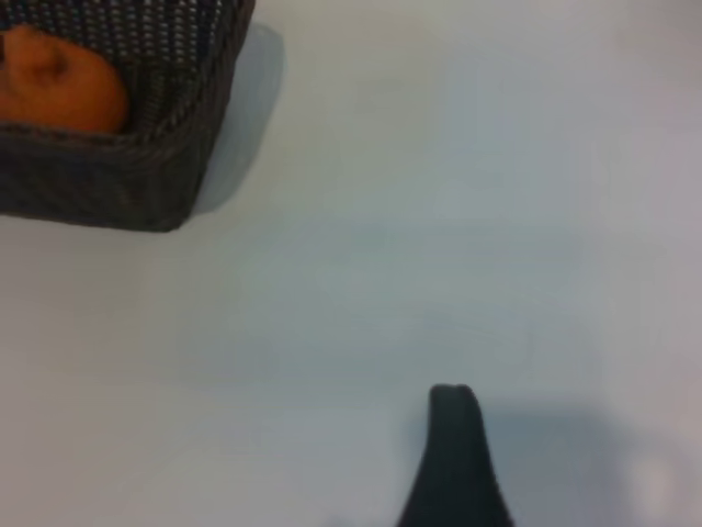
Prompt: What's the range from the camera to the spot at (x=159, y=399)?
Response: 324 millimetres

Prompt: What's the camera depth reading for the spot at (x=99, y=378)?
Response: 329 millimetres

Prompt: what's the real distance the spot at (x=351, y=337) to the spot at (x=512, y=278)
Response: 113 millimetres

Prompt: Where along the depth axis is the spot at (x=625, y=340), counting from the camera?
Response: 352 millimetres

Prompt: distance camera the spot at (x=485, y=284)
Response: 365 millimetres

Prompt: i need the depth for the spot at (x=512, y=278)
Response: 367 millimetres

